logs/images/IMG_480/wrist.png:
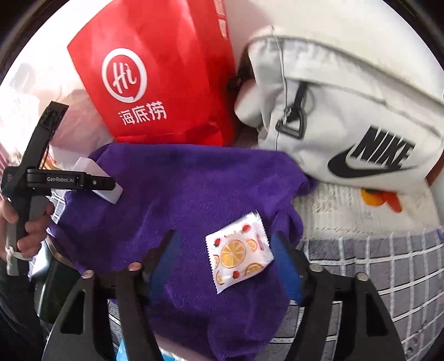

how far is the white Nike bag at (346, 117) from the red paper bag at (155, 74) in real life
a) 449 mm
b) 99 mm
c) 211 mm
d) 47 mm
c

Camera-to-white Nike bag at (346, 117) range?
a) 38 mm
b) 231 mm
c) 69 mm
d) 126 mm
d

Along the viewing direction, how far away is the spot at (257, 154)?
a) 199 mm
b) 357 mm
a

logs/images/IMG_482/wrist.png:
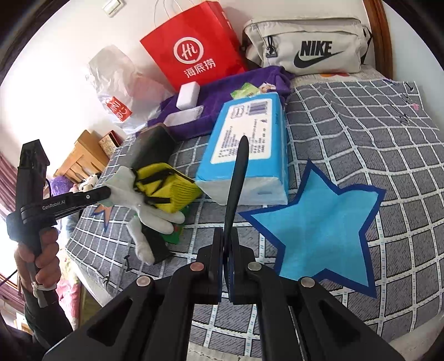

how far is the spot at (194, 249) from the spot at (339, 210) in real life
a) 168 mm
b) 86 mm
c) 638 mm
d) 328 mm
a

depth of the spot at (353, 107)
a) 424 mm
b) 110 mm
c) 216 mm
c

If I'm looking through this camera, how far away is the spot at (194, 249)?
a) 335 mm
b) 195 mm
b

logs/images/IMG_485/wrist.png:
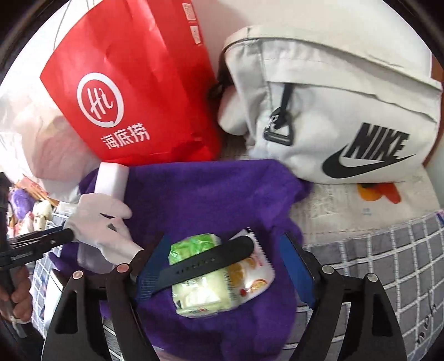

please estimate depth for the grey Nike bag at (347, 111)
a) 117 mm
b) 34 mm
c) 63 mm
a

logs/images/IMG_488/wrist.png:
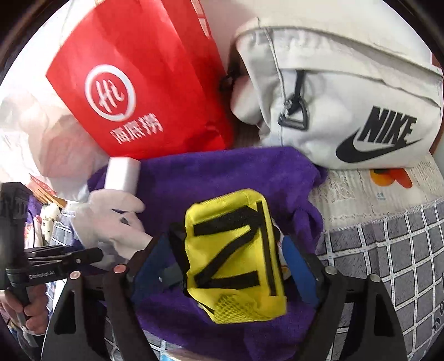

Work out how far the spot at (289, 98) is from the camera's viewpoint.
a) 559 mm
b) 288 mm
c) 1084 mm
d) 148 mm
d

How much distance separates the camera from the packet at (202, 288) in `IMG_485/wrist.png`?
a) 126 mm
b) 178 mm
a

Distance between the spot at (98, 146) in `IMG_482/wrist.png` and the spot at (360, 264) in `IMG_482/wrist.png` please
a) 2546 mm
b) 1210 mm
b

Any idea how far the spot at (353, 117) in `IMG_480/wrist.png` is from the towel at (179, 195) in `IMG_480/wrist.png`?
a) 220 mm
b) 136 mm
a

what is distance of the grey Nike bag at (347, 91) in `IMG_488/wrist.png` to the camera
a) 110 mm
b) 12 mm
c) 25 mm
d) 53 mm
a

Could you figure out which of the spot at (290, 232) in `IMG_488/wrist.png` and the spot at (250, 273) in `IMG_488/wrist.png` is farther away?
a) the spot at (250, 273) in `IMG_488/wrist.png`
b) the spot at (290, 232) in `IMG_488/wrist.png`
b

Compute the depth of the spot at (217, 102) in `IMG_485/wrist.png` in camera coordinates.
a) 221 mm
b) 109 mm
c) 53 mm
a

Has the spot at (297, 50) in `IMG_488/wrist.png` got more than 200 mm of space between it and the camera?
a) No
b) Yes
a

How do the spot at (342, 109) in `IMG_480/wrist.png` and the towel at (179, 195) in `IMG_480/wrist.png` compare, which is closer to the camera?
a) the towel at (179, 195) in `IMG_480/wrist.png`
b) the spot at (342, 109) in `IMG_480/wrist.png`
b

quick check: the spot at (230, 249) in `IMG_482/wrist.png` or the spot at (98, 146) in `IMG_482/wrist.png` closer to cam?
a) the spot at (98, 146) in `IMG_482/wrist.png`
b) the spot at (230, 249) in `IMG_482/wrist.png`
b

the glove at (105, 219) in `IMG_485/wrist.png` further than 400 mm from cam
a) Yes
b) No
b

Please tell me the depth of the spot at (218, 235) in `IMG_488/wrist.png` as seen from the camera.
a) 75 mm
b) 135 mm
b

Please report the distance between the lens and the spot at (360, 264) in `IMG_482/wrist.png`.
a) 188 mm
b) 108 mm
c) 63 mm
b

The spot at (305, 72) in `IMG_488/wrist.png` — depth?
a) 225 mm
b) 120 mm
b

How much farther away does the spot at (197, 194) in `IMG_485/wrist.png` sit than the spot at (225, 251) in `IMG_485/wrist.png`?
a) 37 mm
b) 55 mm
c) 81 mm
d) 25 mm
c

